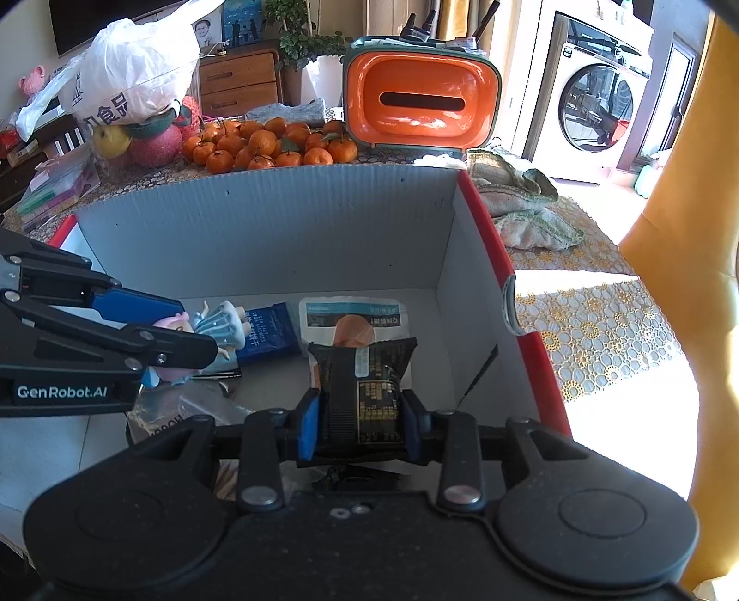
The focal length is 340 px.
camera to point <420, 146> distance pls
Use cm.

approximately 38.5 cm

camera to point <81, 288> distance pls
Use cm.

approximately 13.0 cm

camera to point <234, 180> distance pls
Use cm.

approximately 18.4 cm

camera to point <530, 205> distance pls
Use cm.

approximately 29.1 cm

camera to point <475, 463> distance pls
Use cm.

approximately 6.6 cm

